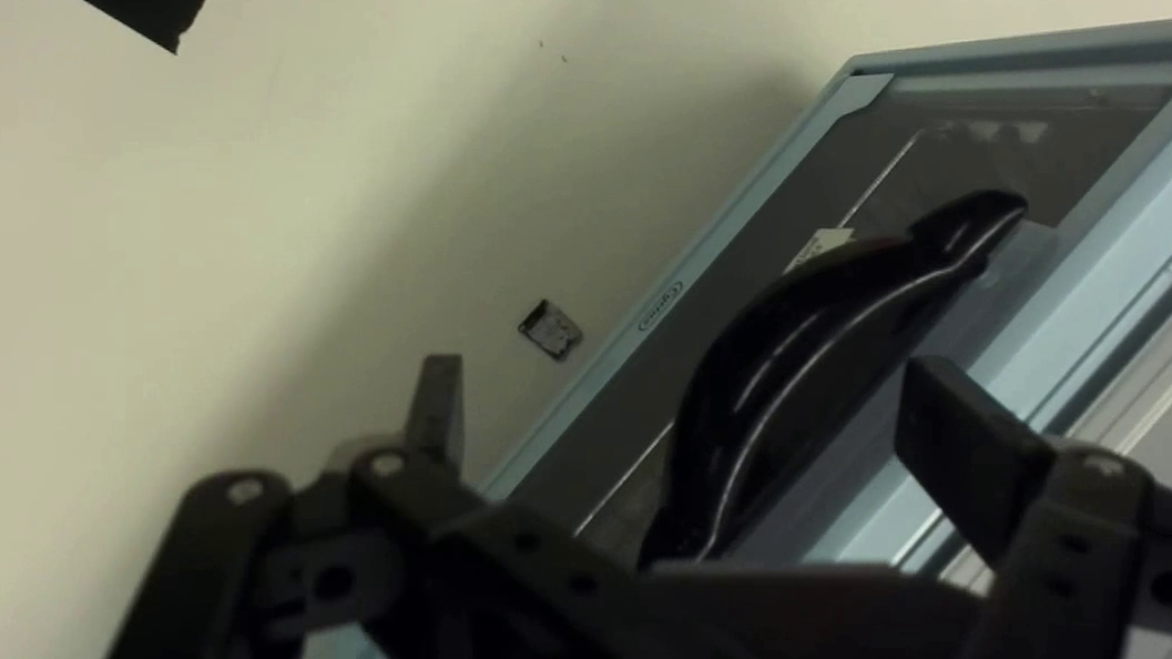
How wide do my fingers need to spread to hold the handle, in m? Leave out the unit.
0.037

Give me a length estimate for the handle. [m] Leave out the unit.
0.110

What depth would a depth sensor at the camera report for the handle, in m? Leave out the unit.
0.197

